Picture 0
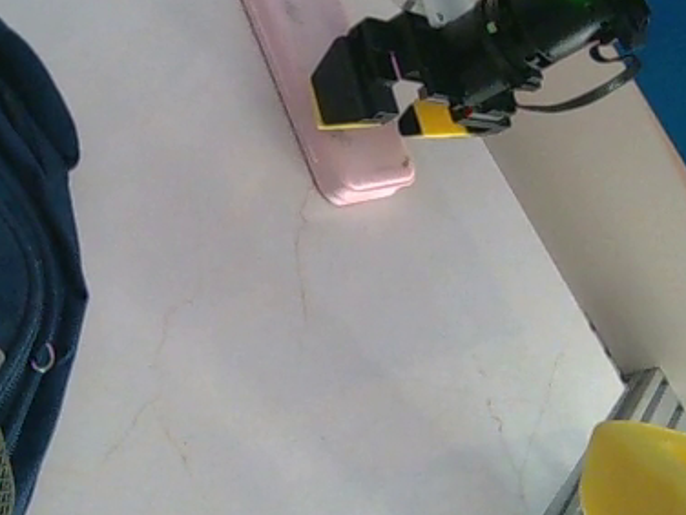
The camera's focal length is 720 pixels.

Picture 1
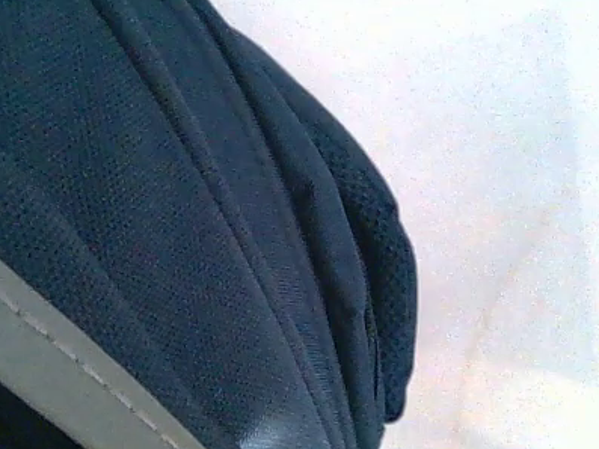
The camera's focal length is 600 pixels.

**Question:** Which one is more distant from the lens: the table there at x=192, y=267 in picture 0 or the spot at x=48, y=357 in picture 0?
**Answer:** table there at x=192, y=267 in picture 0

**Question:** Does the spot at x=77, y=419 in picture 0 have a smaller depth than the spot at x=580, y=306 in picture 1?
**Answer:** Yes

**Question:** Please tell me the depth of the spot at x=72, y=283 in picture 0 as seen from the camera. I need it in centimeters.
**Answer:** 31.6

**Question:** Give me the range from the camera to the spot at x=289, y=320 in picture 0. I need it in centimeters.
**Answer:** 46.8

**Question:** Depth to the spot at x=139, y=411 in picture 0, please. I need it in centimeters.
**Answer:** 37.9

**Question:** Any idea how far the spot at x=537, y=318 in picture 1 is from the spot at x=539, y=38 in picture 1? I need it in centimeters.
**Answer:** 17.4

